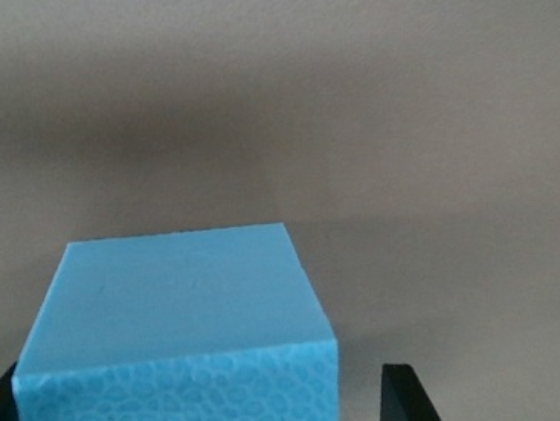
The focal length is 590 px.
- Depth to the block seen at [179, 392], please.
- 11.2 centimetres
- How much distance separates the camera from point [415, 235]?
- 17.4 centimetres
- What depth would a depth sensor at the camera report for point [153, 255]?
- 15.2 centimetres
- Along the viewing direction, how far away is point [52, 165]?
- 14.9 centimetres
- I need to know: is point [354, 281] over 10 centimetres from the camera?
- Yes
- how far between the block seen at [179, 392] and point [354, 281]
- 7.7 centimetres
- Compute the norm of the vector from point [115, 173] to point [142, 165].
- 0.7 centimetres
